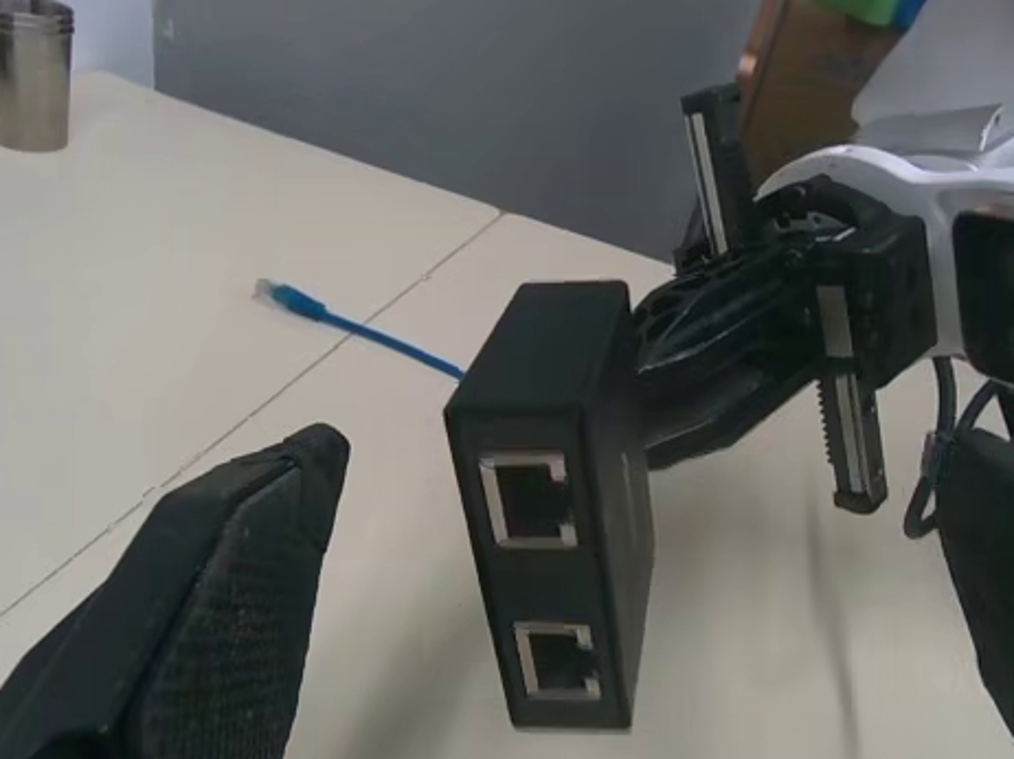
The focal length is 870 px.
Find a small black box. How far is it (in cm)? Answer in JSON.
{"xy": [543, 413], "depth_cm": 11.9}
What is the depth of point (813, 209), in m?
0.195
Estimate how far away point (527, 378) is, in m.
0.126
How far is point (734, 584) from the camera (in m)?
0.349
